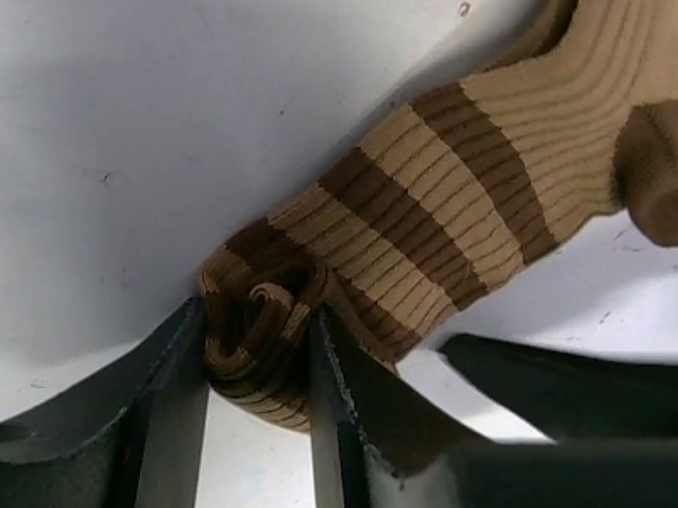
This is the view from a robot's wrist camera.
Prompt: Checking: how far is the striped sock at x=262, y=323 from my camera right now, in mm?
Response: About 143 millimetres.

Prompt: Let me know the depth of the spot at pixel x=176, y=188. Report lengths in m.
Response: About 0.124 metres.

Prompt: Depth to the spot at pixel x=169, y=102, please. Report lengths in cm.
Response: About 11.1 centimetres.

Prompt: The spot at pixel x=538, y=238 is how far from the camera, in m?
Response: About 0.177 metres.

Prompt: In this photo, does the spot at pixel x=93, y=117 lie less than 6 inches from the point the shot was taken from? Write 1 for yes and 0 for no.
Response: 1

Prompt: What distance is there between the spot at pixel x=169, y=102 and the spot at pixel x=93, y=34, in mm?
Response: About 18 millimetres.

